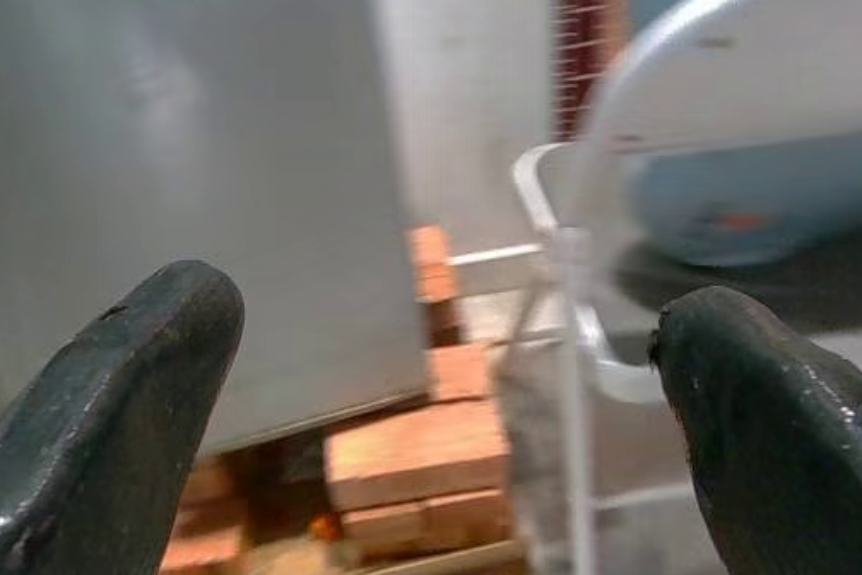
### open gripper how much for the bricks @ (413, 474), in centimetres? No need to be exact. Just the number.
10

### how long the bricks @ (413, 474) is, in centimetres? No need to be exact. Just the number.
21

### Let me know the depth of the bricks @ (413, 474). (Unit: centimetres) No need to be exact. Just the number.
81

